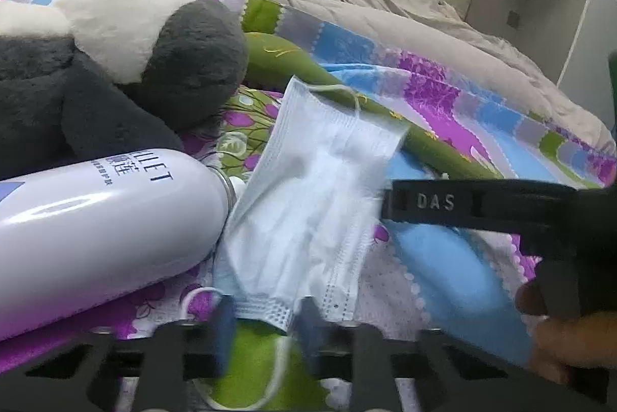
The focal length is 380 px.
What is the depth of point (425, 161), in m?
0.309
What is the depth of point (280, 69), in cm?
36.2
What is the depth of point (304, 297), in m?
0.157
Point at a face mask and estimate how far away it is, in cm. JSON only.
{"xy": [298, 232], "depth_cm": 18.1}
